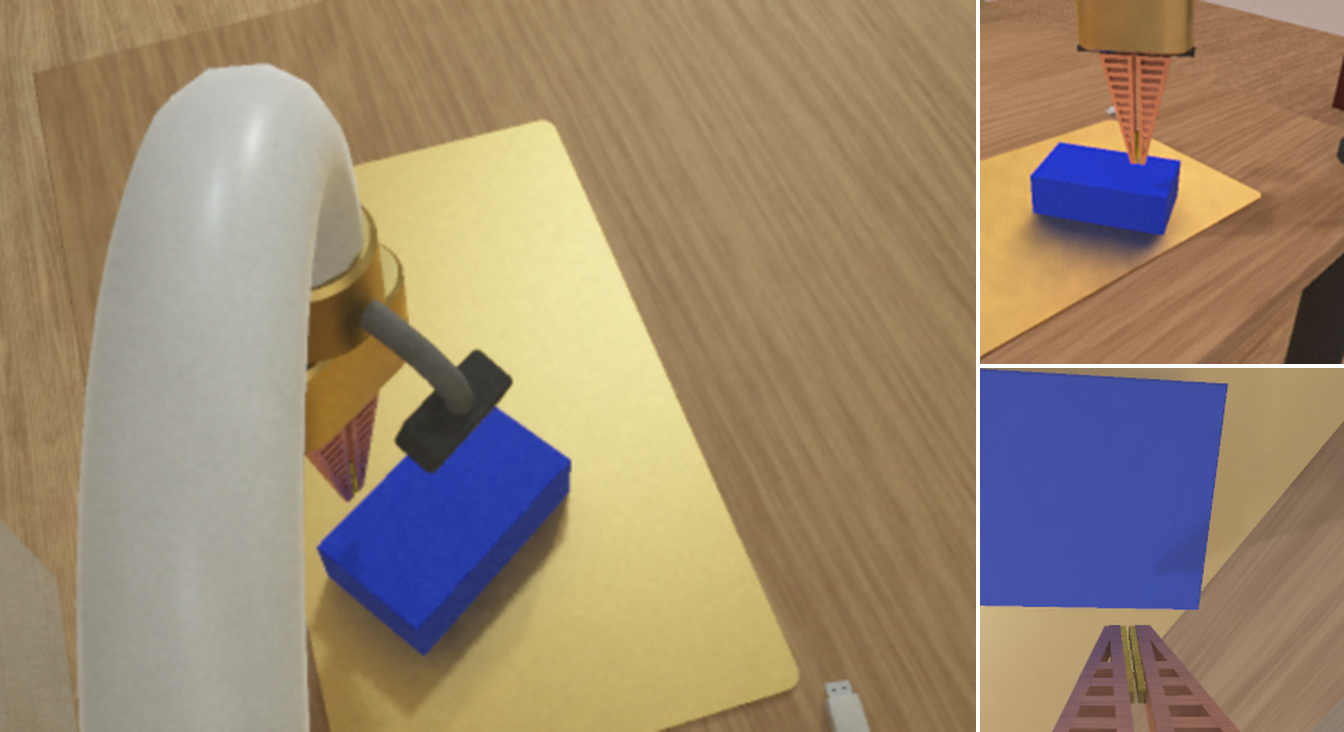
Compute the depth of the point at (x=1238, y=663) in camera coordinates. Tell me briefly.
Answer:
Depth: 24.7 cm.
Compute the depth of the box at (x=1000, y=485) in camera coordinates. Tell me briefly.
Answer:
Depth: 14.9 cm.
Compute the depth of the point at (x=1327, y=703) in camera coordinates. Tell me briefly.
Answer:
Depth: 26.5 cm.
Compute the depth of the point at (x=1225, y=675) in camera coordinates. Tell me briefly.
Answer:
Depth: 24.7 cm.
